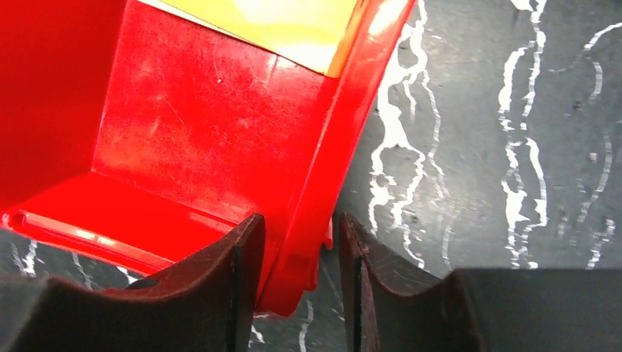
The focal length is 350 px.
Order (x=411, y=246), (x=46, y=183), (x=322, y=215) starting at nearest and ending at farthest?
(x=322, y=215), (x=46, y=183), (x=411, y=246)

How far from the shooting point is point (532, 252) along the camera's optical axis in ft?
0.562

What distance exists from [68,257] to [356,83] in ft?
0.600

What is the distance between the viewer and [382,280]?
0.244 feet

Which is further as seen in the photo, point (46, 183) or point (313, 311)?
point (313, 311)

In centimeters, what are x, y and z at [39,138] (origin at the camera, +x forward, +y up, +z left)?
(14.0, 1.5, 10.8)

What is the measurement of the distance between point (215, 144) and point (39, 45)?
0.074 metres

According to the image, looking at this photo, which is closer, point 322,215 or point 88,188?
point 322,215

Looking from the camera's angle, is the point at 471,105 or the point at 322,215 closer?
the point at 322,215

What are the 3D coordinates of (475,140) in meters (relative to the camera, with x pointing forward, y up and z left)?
(0.160, 0.016, -0.076)

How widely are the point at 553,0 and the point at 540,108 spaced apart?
0.045 m

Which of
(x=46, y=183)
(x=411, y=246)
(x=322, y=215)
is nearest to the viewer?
(x=322, y=215)

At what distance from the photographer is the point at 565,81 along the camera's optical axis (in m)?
0.152

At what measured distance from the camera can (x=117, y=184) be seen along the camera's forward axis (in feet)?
0.557

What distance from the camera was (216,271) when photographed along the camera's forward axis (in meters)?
0.083

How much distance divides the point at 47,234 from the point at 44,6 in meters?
0.083

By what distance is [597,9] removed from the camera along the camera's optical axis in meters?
0.144

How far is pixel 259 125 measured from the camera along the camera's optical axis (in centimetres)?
16.5

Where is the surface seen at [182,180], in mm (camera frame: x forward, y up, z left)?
(172, -2, 63)

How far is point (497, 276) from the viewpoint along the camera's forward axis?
1.32 inches

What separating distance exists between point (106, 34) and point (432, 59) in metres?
0.143

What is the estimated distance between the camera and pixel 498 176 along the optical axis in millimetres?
164
